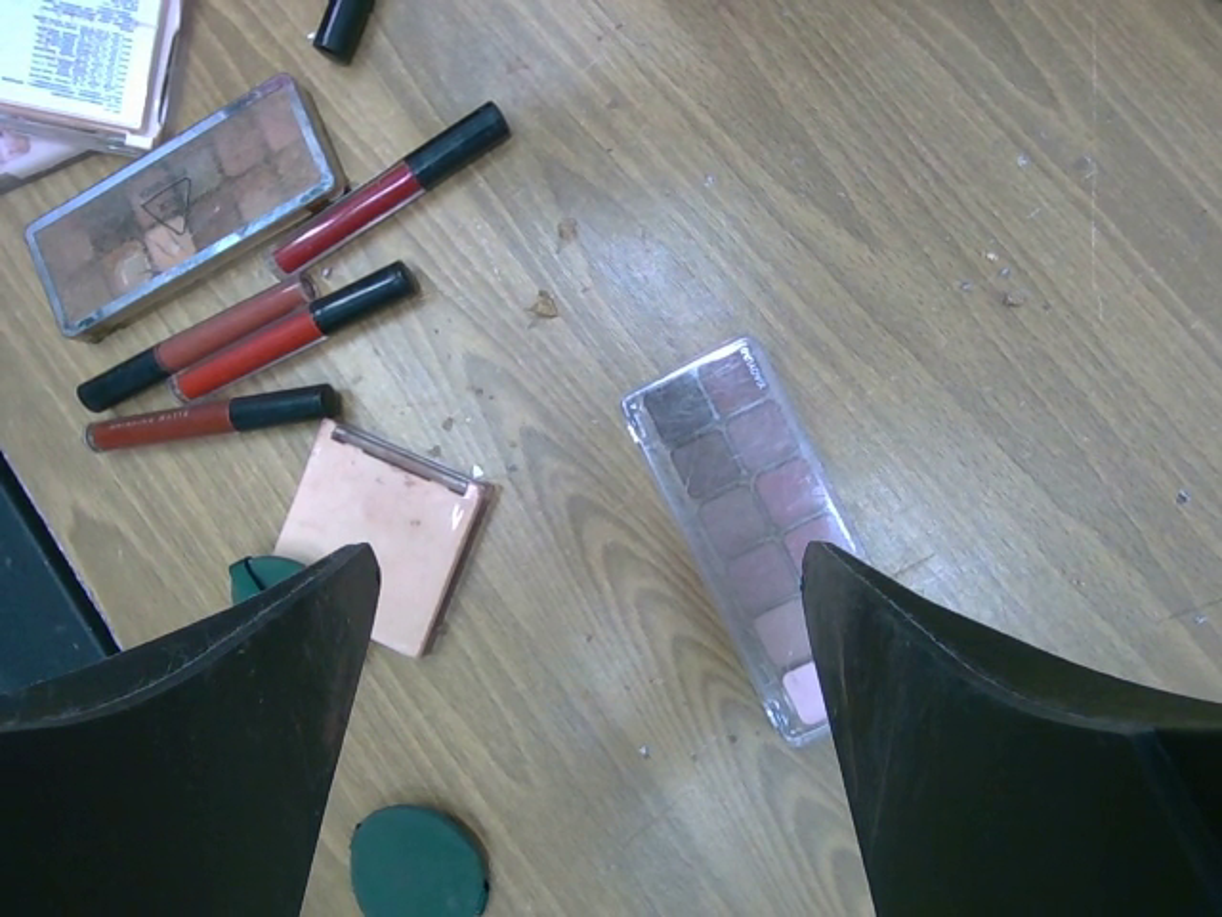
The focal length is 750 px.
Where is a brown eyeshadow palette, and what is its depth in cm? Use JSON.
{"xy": [732, 457], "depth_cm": 25.4}
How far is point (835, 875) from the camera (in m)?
0.249
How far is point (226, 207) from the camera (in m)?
0.286
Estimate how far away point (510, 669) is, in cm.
27.0
